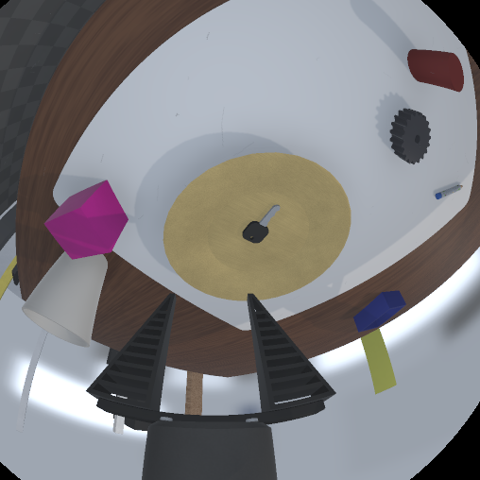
### What is the distance that the fingertips are from the plate at (243, 200) in inches? Digits only.
3.2

### Suppose you drive the end effector forward by 5 inches. Would you still come up short of the key at (259, 228)?
no

### The tray at (378, 309): left or right of the hand?
right

